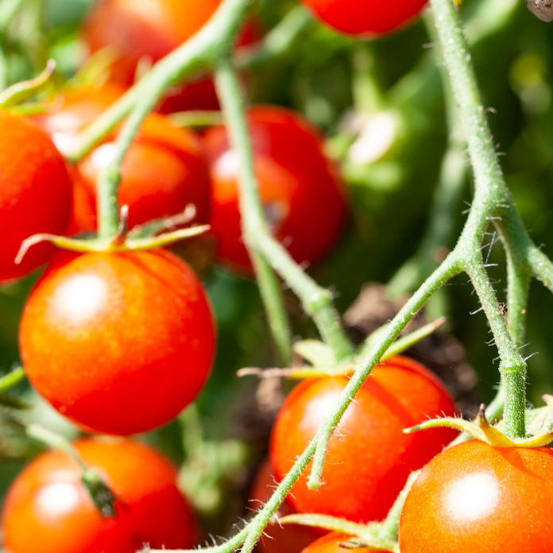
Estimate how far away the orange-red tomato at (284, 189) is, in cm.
50.6
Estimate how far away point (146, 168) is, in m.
0.470
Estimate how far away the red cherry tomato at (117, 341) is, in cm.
44.0
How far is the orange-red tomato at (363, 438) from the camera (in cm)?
43.6
